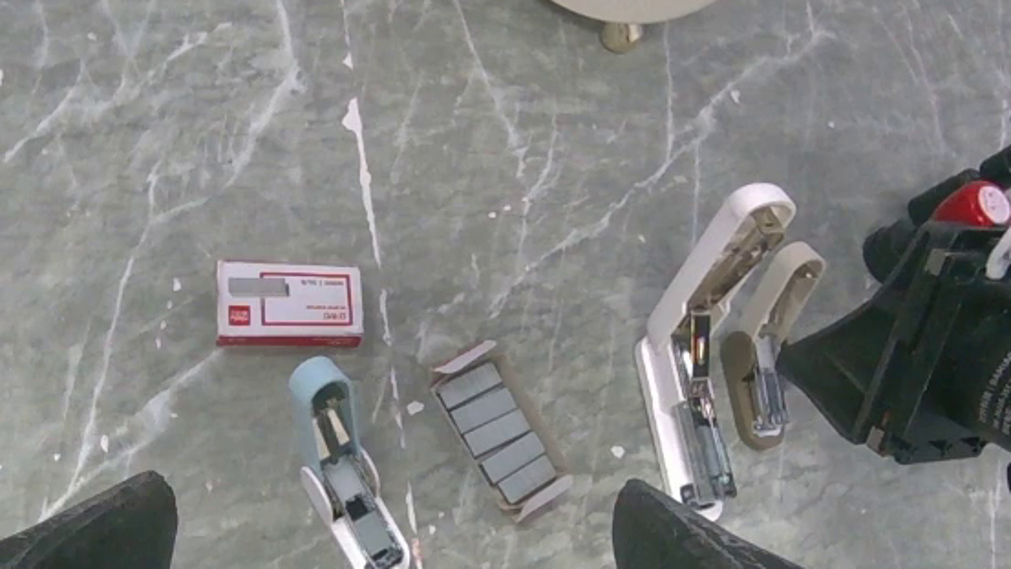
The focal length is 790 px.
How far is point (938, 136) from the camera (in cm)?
56.5
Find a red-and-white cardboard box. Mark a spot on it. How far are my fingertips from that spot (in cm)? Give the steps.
Where the fingertips would meet: at (389, 491), depth ≈ 14.9 cm
Red-and-white cardboard box: at (291, 306), depth ≈ 37.2 cm
Forward = object depth - fingertip depth = 37.2 - 14.9 = 22.3 cm
Right of the fingertips ≈ -5.5 cm
Down from the fingertips ≈ -6.1 cm
Straight-line distance = √(forward² + right² + down²) = √(22.3² + (-5.5)² + (-6.1)²) = 23.8 cm
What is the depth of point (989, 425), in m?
0.30
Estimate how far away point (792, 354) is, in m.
0.40
